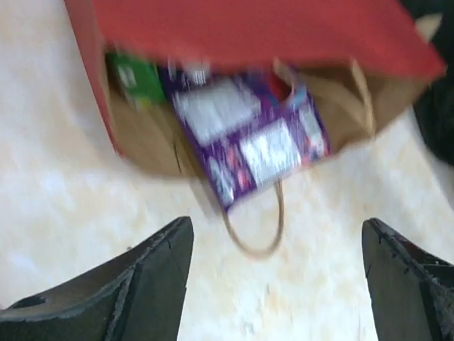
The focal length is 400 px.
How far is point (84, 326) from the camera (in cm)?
6.8
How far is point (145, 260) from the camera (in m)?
0.100
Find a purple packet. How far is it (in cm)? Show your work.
Pixel: (251, 133)
Endpoints: (230, 77), (279, 179)
Apparent size = √((279 − 230)² + (179 − 77)²) = 113 px
Real size ≈ 11.7 cm
Depth = focal length × real size ÷ apparent size = 400 × 11.7 ÷ 113 = 41.4 cm
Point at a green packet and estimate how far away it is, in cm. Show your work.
Pixel: (135, 75)
Endpoints: (119, 87), (155, 67)
Apparent size = √((155 − 119)² + (87 − 67)²) = 41 px
Real size ≈ 3.6 cm
Depth = focal length × real size ÷ apparent size = 400 × 3.6 ÷ 41 = 35.1 cm
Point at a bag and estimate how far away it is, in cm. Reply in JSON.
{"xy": [237, 3], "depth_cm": 30.7}
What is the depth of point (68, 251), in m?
0.324
